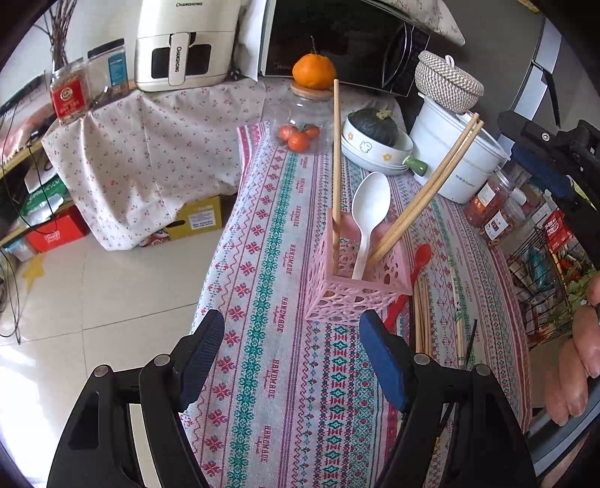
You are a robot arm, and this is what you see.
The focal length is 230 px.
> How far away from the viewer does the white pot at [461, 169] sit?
Maybe 0.360 m.
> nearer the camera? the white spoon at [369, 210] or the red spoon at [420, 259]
The white spoon, I think.
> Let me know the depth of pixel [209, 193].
Roughly 0.558 m.
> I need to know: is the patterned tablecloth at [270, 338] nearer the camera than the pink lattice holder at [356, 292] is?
No
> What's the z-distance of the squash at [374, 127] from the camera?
0.371 m or so.
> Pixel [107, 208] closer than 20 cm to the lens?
No
